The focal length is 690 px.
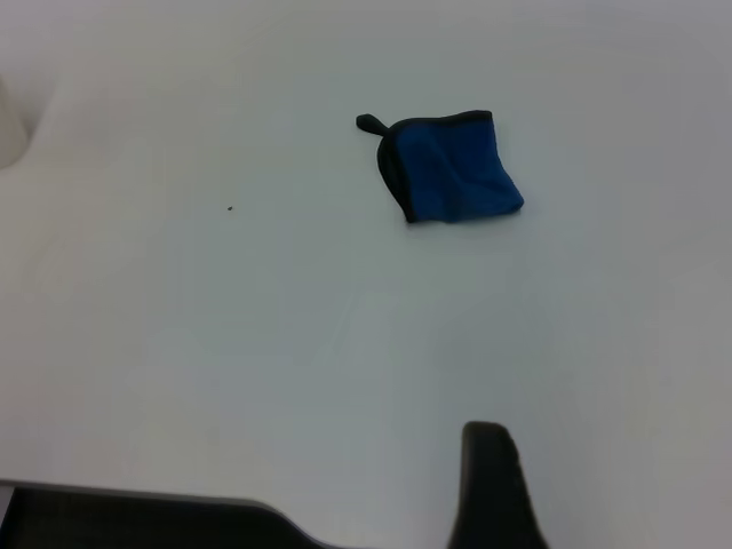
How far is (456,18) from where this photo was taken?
719 millimetres

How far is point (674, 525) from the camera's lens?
1.479 feet

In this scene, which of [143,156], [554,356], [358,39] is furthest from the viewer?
[358,39]

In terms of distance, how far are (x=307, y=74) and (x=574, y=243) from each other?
306 millimetres

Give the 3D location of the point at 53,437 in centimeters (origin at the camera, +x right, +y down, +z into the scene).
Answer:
(-21.6, 11.1, 49.5)

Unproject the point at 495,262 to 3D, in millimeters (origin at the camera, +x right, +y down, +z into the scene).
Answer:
(110, -14, 561)

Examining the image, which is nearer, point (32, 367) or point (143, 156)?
point (32, 367)

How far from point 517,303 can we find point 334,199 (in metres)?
0.179

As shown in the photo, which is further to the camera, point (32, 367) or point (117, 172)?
point (117, 172)

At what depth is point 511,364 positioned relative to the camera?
20.23 inches

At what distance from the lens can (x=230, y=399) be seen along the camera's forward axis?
1.658ft

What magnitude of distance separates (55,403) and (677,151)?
0.550 meters

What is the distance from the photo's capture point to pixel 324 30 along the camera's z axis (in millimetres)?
716

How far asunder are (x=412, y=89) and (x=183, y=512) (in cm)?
42.7

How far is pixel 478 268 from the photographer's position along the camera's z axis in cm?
55.9

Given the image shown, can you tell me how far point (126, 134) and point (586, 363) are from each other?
1.473 ft

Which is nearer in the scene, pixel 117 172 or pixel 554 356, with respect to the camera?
pixel 554 356

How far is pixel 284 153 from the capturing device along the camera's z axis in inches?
24.77

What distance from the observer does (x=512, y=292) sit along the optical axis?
0.546 metres

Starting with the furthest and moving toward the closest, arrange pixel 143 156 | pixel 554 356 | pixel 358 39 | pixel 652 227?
pixel 358 39 > pixel 143 156 > pixel 652 227 > pixel 554 356

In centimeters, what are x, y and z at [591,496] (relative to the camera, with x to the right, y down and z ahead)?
(15.3, 14.3, 46.2)

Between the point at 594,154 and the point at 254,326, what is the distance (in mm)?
333

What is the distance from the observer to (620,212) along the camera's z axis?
1.915ft
